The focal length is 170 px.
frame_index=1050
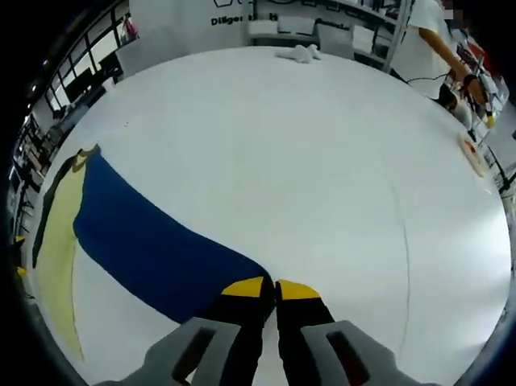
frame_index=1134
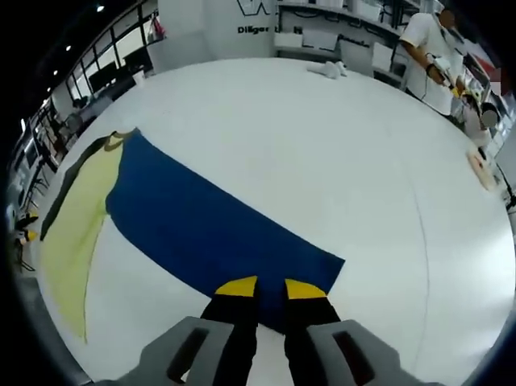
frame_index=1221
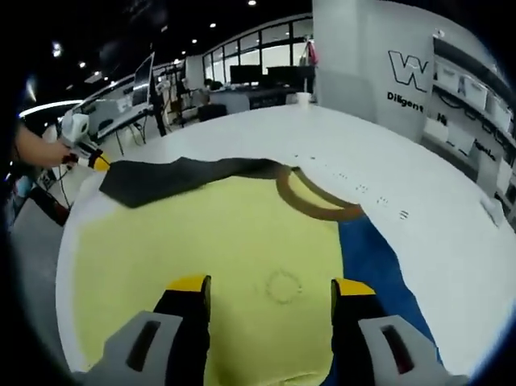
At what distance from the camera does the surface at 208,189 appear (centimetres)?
25.5 centimeters
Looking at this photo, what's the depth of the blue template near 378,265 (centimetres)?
14.5 centimeters
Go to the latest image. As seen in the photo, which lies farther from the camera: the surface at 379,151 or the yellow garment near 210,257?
The surface at 379,151
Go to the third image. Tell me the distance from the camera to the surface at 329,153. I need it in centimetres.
35.1 centimeters
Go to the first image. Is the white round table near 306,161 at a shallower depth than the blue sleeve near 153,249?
No
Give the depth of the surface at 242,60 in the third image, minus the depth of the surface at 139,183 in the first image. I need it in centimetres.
343.8 centimeters
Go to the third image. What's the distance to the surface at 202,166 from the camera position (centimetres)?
28.3 centimeters
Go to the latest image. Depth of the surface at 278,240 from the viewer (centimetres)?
18.2 centimeters
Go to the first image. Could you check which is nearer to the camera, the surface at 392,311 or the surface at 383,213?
The surface at 392,311
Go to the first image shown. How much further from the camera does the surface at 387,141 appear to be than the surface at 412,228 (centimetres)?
7.0 centimeters
